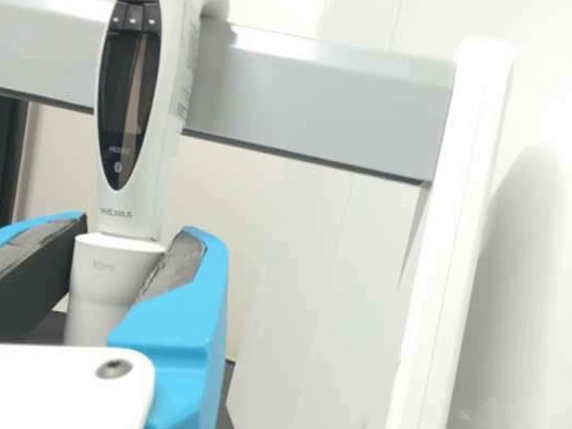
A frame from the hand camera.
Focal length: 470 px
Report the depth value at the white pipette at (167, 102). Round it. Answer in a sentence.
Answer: In this image, the depth of the white pipette at (167, 102) is roughly 13cm.
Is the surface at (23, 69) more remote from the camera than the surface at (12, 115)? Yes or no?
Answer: no
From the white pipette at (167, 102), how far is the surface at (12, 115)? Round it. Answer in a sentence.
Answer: The distance from the white pipette at (167, 102) to the surface at (12, 115) is 113cm.
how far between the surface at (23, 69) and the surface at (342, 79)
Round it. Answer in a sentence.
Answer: The 3D distance between the surface at (23, 69) and the surface at (342, 79) comes to 14cm.
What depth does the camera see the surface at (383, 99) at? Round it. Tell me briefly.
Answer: The depth at the surface at (383, 99) is 19cm.
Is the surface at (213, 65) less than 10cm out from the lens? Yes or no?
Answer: no
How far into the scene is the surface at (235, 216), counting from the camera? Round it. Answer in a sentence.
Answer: The estimated depth of the surface at (235, 216) from the camera is 99cm.
